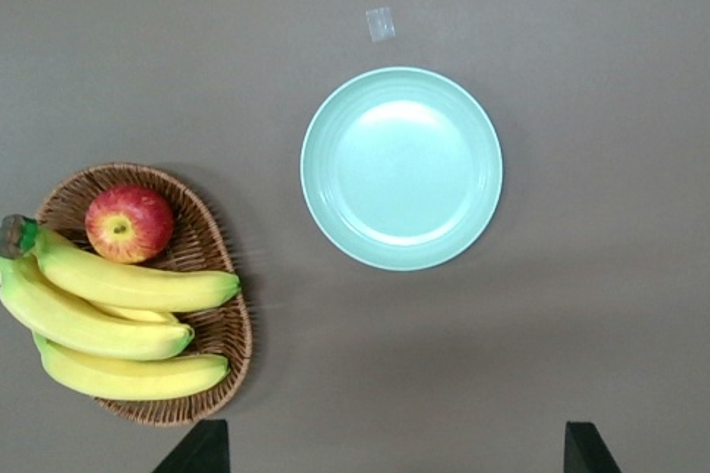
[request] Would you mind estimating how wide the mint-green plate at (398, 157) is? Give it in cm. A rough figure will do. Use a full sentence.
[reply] To fit around the mint-green plate at (398, 157), the fingers should spread 19 cm.
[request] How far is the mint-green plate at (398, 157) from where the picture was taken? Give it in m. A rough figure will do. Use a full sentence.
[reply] Relative to the camera, the mint-green plate at (398, 157) sits at a depth of 0.57 m.
